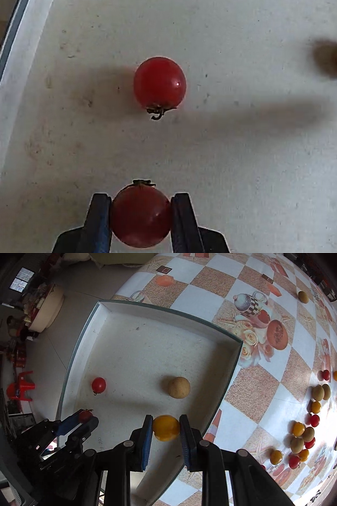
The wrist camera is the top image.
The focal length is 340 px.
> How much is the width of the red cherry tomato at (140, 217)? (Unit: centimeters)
2.3 cm
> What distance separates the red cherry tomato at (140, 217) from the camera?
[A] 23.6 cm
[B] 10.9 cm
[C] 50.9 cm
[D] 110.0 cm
[B]
